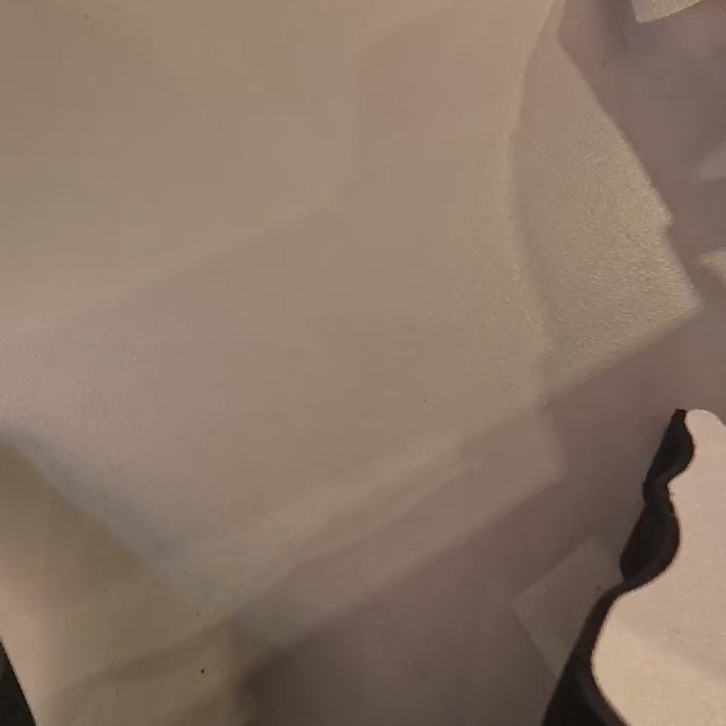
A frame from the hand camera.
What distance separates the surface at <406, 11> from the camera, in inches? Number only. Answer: 6.1
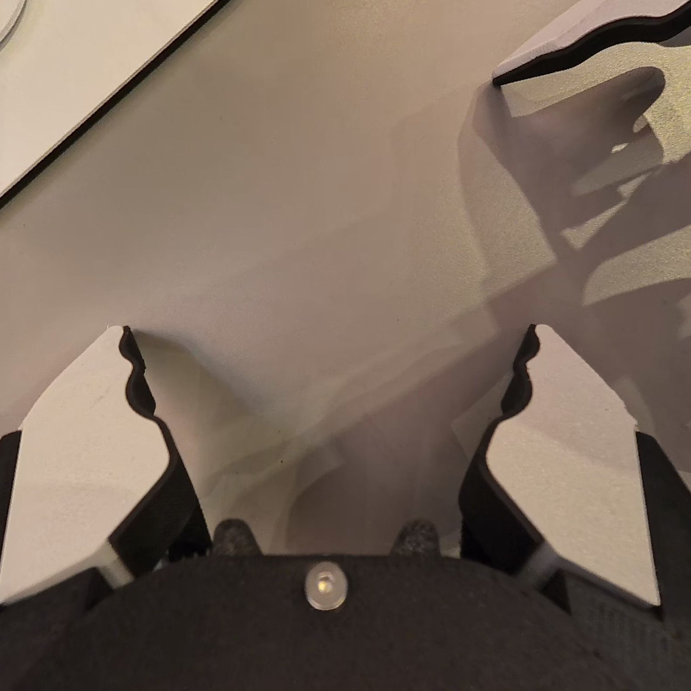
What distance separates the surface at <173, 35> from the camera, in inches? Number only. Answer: 5.1
